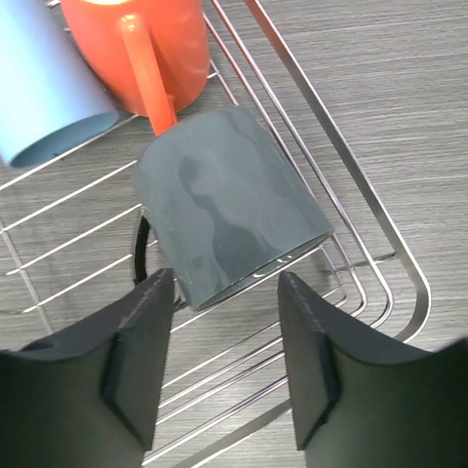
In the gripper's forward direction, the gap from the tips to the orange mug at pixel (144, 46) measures 113 millimetres.
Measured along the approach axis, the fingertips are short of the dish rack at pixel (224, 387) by 10 millimetres.
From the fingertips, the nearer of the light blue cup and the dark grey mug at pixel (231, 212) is the dark grey mug.
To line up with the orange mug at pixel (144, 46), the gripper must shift left.
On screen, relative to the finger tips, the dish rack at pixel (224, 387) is lower.
